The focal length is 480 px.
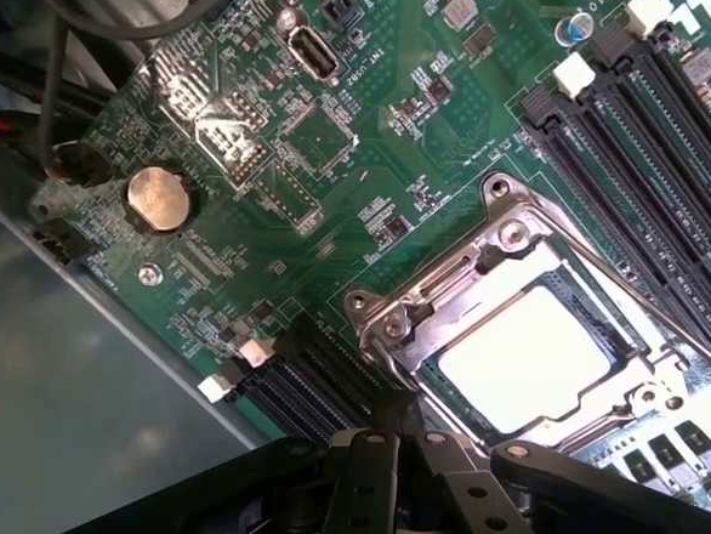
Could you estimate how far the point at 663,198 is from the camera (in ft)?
0.438

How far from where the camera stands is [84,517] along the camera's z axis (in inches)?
7.38

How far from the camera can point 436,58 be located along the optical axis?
0.129 meters

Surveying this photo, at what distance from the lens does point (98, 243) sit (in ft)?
0.517

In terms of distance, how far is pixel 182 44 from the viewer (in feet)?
0.440

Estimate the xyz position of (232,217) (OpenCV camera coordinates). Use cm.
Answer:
(-3.9, -1.5, 15.0)

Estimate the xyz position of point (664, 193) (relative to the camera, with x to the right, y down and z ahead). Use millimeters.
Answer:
(87, -21, 134)

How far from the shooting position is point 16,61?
0.148m

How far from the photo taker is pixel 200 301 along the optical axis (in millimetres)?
161

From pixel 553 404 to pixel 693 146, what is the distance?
0.086 metres

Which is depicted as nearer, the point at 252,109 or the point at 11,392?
the point at 252,109

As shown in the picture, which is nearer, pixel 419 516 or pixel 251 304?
pixel 419 516

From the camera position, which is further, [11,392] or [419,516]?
[11,392]

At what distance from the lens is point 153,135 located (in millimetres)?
144

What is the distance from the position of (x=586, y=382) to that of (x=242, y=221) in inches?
4.71

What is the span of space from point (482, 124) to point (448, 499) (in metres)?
0.097

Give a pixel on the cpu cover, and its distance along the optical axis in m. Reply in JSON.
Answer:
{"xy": [501, 233], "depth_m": 0.136}

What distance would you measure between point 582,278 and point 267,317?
0.328 feet

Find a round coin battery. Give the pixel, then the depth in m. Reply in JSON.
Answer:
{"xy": [160, 199], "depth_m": 0.145}
